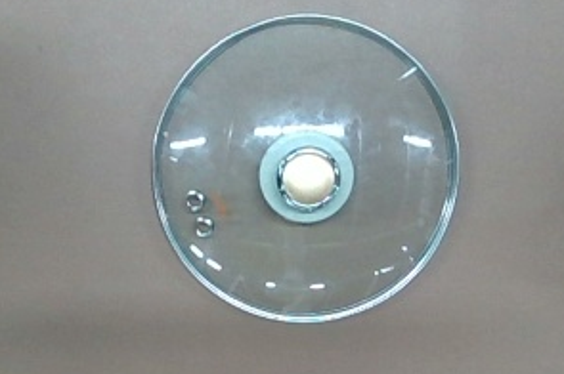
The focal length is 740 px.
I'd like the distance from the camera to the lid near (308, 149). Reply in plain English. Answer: In this image, the depth of the lid near (308, 149) is roughly 548 mm.
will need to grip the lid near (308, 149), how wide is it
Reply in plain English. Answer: The lid near (308, 149) is roughly 239 mm across.
